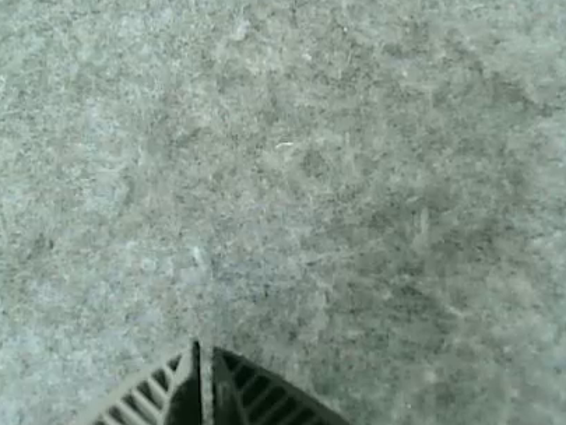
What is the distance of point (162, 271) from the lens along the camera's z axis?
0.143 m

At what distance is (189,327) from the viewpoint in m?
0.141

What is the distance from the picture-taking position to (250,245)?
0.145m

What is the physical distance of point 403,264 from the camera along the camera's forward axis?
5.75 inches

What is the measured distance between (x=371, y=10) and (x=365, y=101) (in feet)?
0.073

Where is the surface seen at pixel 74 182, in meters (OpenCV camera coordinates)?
(-0.048, -0.007, 0.145)

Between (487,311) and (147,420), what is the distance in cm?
8.1

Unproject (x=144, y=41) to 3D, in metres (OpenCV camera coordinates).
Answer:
(-0.033, -0.040, 0.152)

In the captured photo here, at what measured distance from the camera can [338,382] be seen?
14.1 centimetres

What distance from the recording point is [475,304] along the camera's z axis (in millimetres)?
145

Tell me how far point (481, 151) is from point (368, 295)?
0.140 feet

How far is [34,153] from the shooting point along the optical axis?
14.5 cm

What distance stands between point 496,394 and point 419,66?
77 millimetres

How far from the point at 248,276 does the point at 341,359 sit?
0.028 metres

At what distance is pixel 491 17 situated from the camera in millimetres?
157

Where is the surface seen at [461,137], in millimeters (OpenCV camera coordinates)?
(41, -17, 152)

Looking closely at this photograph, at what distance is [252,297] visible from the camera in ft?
0.469

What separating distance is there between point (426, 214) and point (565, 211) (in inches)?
1.24
